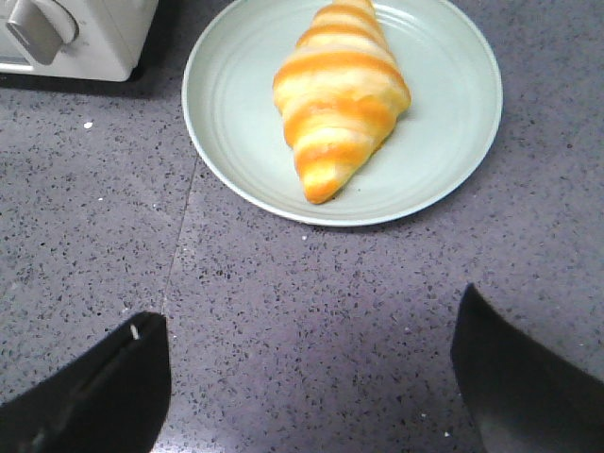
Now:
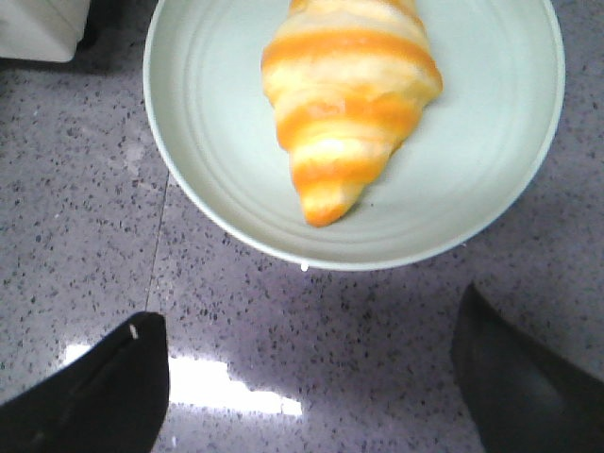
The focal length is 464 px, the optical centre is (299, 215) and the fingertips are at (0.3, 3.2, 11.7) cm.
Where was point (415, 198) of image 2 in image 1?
[394, 184]
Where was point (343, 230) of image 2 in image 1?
[335, 207]
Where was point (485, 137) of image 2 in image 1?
[447, 141]
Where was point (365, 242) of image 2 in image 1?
[354, 212]
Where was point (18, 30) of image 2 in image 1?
[93, 50]
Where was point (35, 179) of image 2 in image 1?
[85, 172]
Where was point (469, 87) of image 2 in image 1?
[432, 109]
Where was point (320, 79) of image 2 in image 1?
[318, 86]
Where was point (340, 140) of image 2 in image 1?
[333, 129]
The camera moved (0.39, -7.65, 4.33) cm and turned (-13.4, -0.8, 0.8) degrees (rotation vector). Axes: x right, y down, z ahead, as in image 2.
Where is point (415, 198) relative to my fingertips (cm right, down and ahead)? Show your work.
Match in image 1: (394, 184)
Lens distortion: small
With the camera's turn undone = (394, 184) rotated by (13.4, 0.8, -0.8) degrees = (404, 69)
Parallax in y = 69 − 198 = -129 px
Pixels from centre = 69 − 215 = -146 px
Depth = (focal length × move down − pixels from centre × move ahead) / parallax = (464 × (-7.65) − (-146) × 4.33) / (-129) = (-3549.6 − (-632.18)) / (-129) = -2917.42 / (-129) = 22.6 cm
Right of the camera = (x − centre x) × depth / focal length = (415 − 299) × 22.6 / 464 = 5.7 cm
Down from the camera = (y − centre y) × depth / focal length = (198 − 215) × 22.6 / 464 = -0.8 cm
Offset = (right, down, depth) − fingertips = (5.7, -0.8, 22.6) − (0.3, 3.2, 11.7) = (5.4, -4.0, 10.9) cm
Would closing now pinch that exact spot? no
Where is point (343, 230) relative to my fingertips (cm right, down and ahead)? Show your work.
Match in image 1: (335, 207)
Lens distortion: small
With the camera's turn undone = (335, 207) rotated by (13.4, 0.8, -0.8) degrees = (342, 95)
Parallax in y = 95 − 230 = -135 px
Pixels from centre = 95 − 215 = -120 px
Depth = (focal length × move down − pixels from centre × move ahead) / parallax = (464 × (-7.65) − (-120) × 4.33) / (-135) = (-3549.6 − (-519.6)) / (-135) = -3030 / (-135) = 22.4 cm
Right of the camera = (x − centre x) × depth / focal length = (343 − 299) × 22.4 / 464 = 2.1 cm
Down from the camera = (y − centre y) × depth / focal length = (230 − 215) × 22.4 / 464 = 0.7 cm
Offset = (right, down, depth) − fingertips = (2.1, 0.7, 22.4) − (0.3, 3.2, 11.7) = (1.8, -2.5, 10.7) cm
Would closing now pinch that exact spot? no
